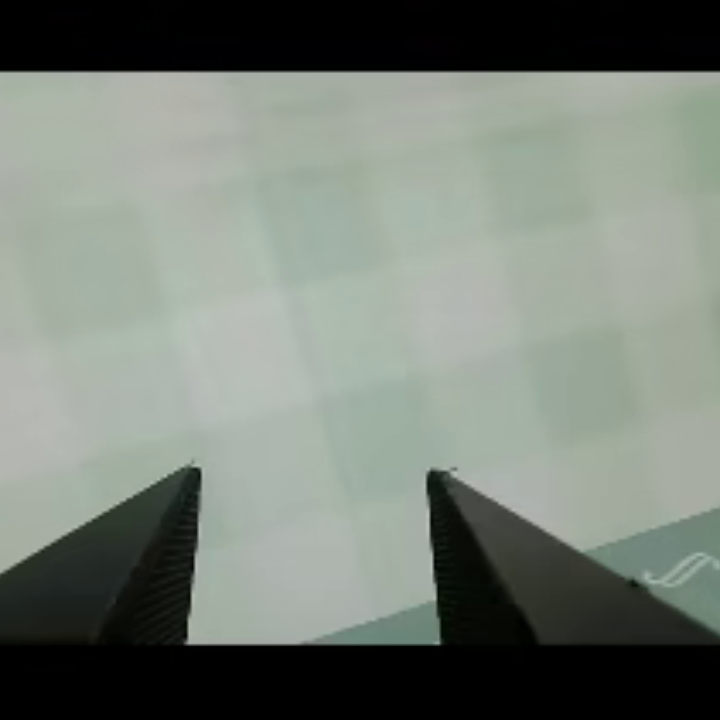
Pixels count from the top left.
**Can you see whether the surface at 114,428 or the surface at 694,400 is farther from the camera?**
surface at 694,400

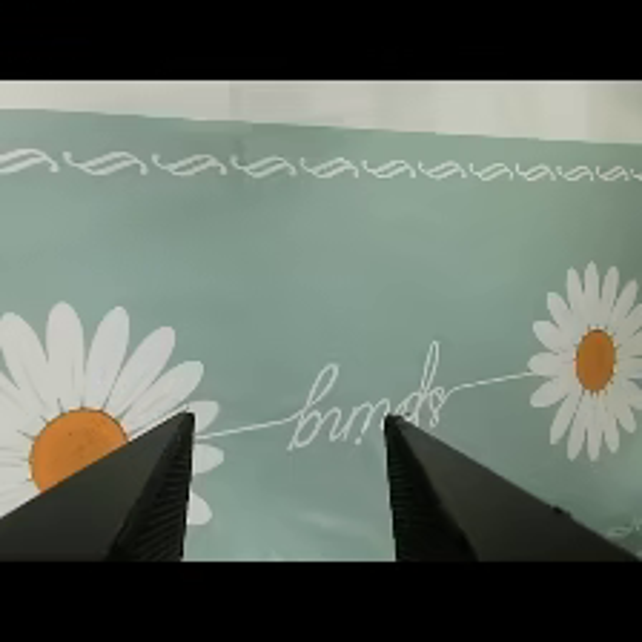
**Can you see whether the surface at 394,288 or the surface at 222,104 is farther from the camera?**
surface at 394,288

